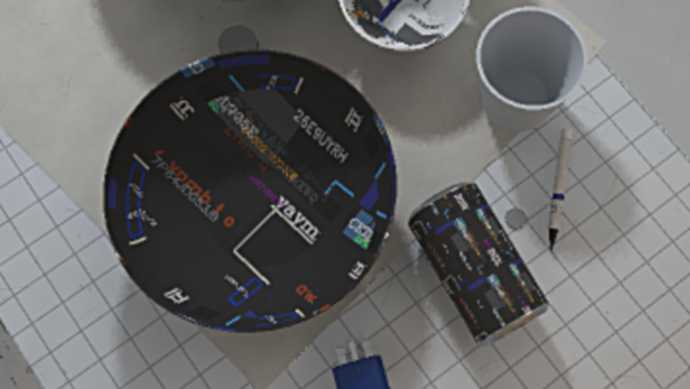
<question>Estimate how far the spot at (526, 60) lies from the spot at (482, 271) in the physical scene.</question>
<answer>approximately 8 inches</answer>
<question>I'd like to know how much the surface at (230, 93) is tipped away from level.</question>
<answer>approximately 49°</answer>
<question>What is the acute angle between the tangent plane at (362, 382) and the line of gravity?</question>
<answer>approximately 90°</answer>
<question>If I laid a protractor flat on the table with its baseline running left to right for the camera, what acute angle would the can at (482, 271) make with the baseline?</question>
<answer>approximately 62°</answer>
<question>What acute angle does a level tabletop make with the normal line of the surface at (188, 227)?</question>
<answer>approximately 61°</answer>
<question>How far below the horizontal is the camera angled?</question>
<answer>approximately 73°</answer>
